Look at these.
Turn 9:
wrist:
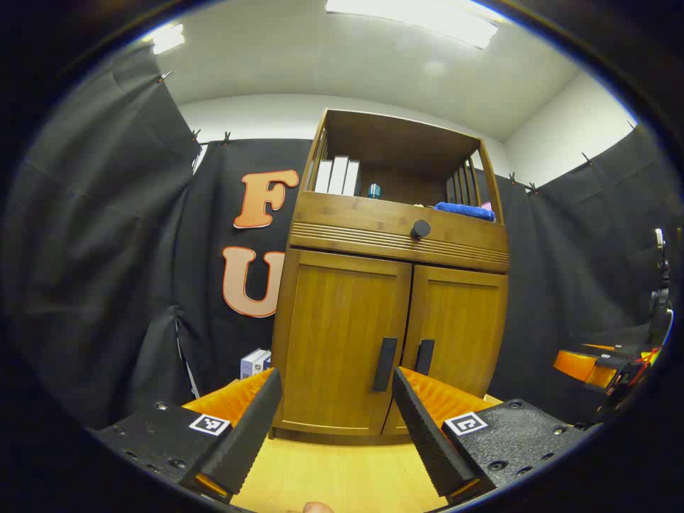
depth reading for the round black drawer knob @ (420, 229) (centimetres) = 48
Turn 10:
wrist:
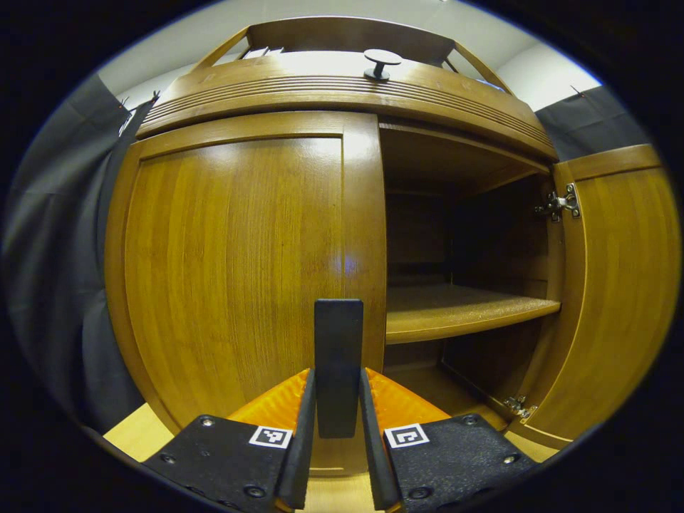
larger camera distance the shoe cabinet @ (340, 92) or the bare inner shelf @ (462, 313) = bare inner shelf
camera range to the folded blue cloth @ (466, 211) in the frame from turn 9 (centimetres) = 57
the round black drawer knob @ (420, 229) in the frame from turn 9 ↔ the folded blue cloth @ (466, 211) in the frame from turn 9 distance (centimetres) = 21
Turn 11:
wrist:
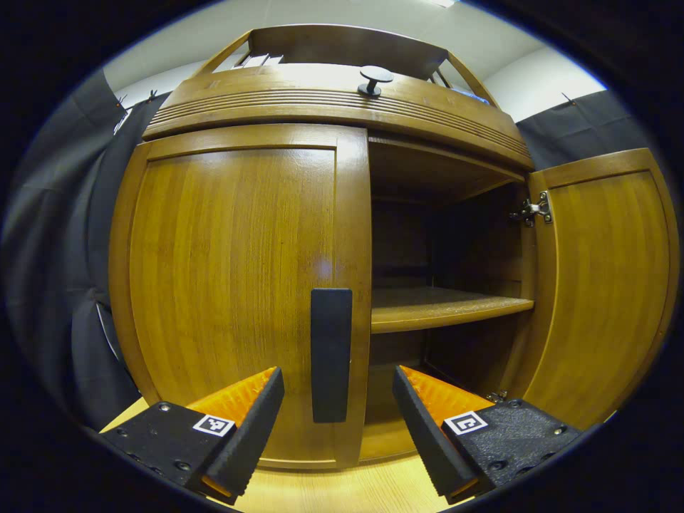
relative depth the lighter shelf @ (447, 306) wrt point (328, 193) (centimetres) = 8
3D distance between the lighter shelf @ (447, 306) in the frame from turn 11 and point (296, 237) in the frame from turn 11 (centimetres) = 23
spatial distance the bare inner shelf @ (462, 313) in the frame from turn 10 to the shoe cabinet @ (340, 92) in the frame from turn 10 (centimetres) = 30
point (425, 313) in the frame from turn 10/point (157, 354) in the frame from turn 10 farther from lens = point (425, 313) in the frame from turn 10
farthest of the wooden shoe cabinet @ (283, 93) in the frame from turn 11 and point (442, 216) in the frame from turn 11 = point (442, 216) in the frame from turn 11
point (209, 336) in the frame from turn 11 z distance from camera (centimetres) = 18
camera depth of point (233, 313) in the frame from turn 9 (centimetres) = 89
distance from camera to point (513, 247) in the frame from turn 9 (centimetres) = 98
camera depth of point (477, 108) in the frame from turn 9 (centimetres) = 164
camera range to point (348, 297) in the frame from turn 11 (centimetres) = 17
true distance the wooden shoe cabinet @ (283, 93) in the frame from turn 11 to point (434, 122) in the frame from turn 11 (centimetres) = 18
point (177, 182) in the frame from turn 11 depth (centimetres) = 17
